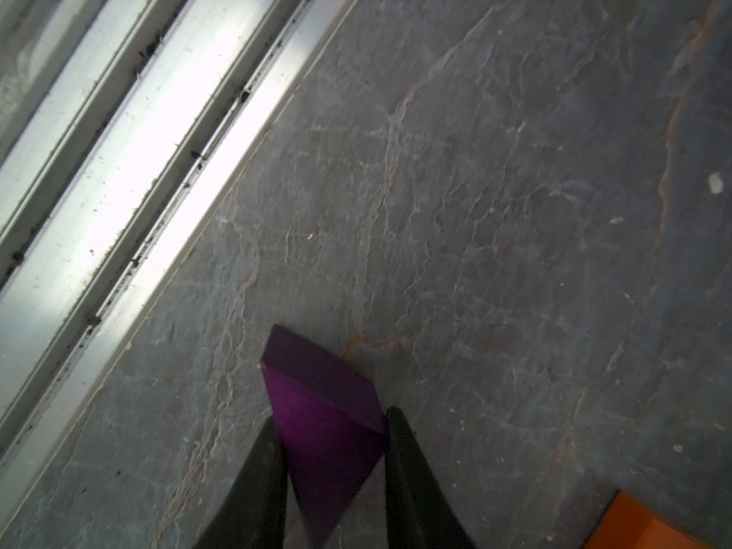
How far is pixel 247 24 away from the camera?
94mm

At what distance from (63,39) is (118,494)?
140 mm

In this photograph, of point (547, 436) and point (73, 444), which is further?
point (547, 436)

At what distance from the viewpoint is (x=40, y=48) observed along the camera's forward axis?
0.079m

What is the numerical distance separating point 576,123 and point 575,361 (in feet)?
0.281

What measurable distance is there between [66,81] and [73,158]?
0.071 feet

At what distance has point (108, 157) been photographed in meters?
0.090

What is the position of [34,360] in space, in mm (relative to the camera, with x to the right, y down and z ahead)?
(-111, 27, 91)

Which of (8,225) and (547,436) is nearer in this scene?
(8,225)

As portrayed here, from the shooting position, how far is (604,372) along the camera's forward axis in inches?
5.48

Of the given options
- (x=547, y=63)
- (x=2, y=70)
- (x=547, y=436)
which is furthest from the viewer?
(x=547, y=436)

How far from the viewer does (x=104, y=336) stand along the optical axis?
9.6cm

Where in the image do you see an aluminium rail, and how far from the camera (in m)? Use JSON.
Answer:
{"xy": [88, 190], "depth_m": 0.090}

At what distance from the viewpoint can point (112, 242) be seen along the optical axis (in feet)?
0.304

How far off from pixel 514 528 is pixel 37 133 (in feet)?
0.729

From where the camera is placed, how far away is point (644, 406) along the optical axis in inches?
5.74

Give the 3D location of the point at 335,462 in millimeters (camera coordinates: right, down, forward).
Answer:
(-9, 50, 88)

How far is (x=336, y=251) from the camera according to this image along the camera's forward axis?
0.108m

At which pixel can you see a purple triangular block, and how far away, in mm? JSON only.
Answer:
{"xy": [321, 404], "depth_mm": 84}

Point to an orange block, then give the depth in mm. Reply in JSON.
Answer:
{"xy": [639, 527], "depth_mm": 140}
